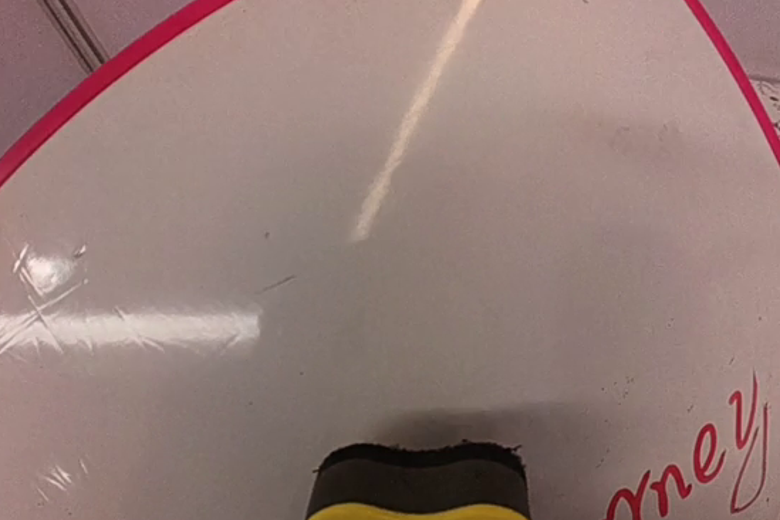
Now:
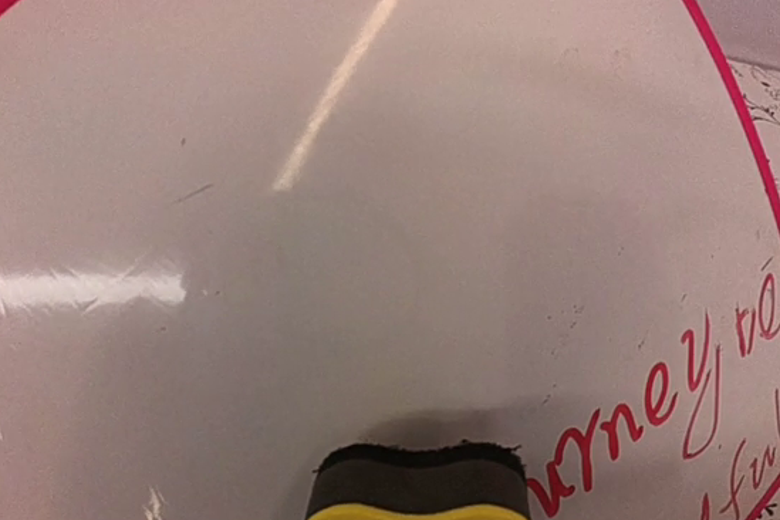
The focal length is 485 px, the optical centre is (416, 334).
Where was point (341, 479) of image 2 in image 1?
on the gripper
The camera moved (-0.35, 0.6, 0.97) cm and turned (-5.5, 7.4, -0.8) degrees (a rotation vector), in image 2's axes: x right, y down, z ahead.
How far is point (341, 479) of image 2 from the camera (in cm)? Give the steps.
Same point in image 1: it moves with the camera, so can't triangulate
Depth by eye ≈ 7.6 cm
